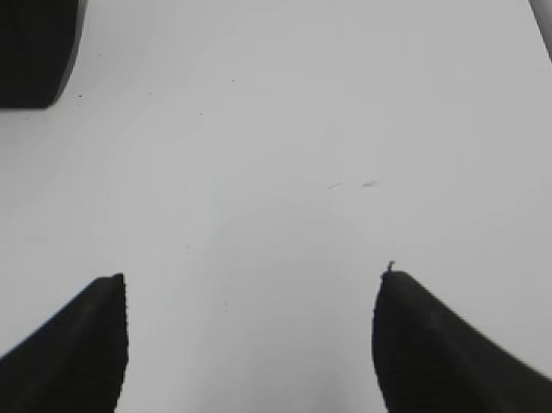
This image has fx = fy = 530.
Tell me the distance from the viewpoint to the spot at pixel (546, 355). Answer in mm. Reply in plain English.
About 335 mm from the camera.

The spot at pixel (546, 355) and the spot at pixel (378, 14): distance (mm)? Reply in plain English.
roughly 314 mm

How far into the scene is the spot at pixel (292, 226), counting from the camera (mm)? Reply in plain English.
Around 367 mm.

Looking at this photo, what's the depth of the spot at pixel (88, 104) (mm)? Reply in plain English.
Roughly 410 mm from the viewpoint.

